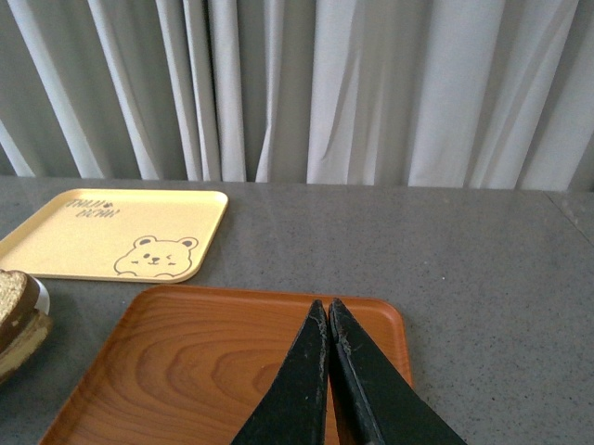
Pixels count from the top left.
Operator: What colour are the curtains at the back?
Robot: The curtains are a pale greyish white.
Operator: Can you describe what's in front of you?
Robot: I see a dark grey speckled surface with a large brown tray or board on it and a pale yellow board with a cartoon animal drawing further back. Something brown and bread-like is partly in view at the left edge, with a white rounded item behind it. Pale curtains hang across the background, and a dark pointed gripper reaches in from the bottom.
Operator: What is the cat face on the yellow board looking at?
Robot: The face drawn on the yellow board looks like a bear rather than a cat.
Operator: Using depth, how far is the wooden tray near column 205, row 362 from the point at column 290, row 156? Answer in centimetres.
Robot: Best guess: 41.2 centimetres.
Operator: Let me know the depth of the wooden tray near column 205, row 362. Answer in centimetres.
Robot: Roughly 36.4 centimetres from the viewpoint.
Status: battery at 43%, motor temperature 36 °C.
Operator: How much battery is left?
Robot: The battery is at 43%.
